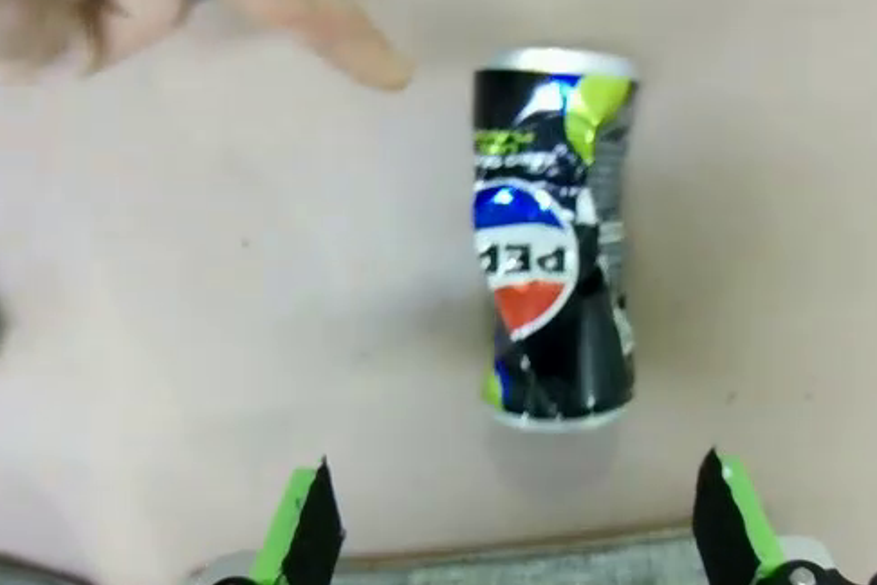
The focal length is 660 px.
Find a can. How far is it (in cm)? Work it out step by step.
Location: (551, 107)
Edges: (549, 430), (556, 47)
Span in the image = √((556 - 549)² + (430 - 47)²) = 383 px
Physical span ≈ 10.9 cm
Distance from the camera = focal length × physical span / span in the image = 660 × 10.9 / 383 = 18.8 cm
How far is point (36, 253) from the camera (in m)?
0.257
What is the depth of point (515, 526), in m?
0.257
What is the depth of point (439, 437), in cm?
25.2
